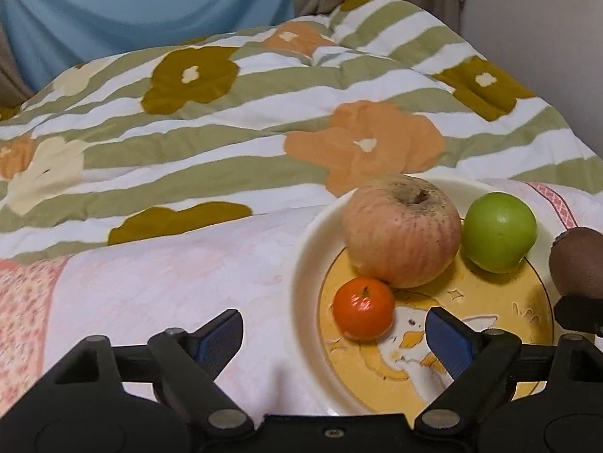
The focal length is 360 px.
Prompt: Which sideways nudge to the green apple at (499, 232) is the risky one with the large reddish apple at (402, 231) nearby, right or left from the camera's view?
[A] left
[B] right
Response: A

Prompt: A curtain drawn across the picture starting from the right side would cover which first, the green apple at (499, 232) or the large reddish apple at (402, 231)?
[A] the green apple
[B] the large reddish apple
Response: A

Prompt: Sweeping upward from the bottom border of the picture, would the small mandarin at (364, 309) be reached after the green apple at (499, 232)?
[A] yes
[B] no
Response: B

